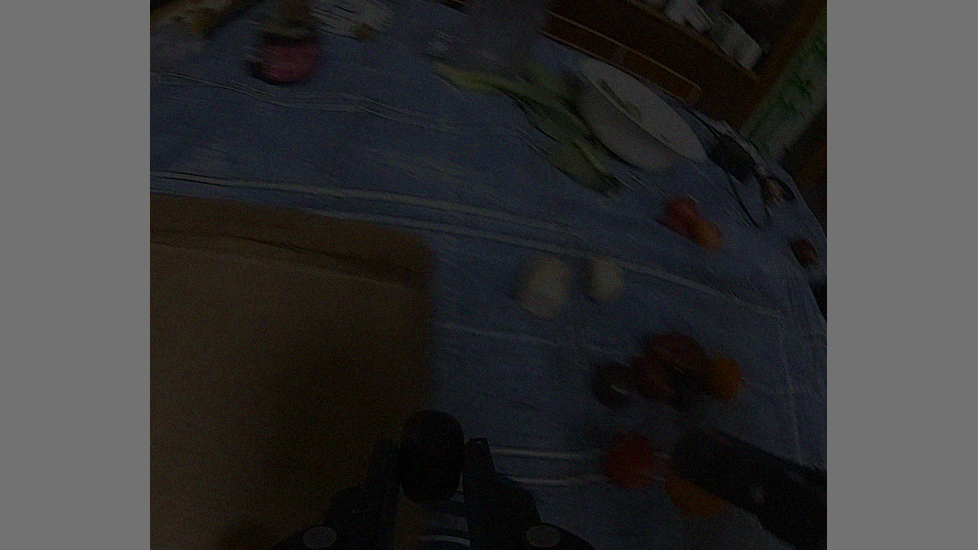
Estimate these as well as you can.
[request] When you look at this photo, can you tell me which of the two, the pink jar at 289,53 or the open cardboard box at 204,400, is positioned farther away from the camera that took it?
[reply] the pink jar
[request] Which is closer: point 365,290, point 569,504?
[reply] point 569,504
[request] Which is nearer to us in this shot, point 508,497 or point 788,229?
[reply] point 508,497
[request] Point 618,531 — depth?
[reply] 20.0cm
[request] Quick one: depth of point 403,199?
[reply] 26.8cm
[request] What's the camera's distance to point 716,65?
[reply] 81.5cm
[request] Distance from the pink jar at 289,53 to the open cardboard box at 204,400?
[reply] 29.4cm
